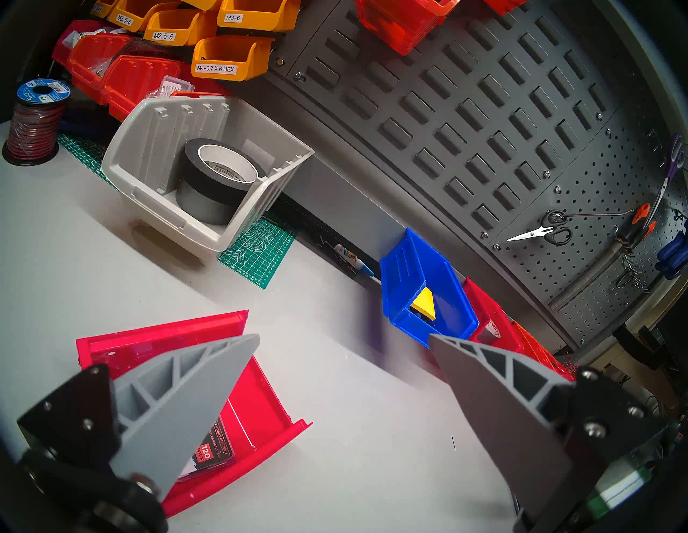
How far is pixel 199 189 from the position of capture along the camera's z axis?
0.933 ft

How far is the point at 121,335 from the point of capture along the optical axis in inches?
5.47

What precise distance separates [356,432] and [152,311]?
0.26 m

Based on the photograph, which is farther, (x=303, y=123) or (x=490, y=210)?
(x=490, y=210)

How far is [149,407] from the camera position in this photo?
2.08 inches

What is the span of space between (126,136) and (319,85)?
0.29m

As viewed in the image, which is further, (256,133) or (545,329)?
(545,329)

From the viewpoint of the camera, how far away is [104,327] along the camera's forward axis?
192mm

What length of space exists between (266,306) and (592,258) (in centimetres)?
64.7

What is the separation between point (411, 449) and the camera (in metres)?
0.32

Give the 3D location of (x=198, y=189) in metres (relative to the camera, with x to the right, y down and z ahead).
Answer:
(-0.167, -0.089, 0.285)

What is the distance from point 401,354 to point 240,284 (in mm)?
304

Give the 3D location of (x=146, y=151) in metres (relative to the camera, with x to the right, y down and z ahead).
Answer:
(-0.208, -0.123, 0.242)

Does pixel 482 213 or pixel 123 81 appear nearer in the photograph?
pixel 123 81

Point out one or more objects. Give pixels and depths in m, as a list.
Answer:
- green mat [261,245]: 0.425 m
- grey bin [209,175]: 0.274 m

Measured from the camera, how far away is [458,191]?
1.430ft

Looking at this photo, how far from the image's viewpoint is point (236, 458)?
192 mm

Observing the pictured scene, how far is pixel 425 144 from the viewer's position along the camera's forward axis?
1.338 ft
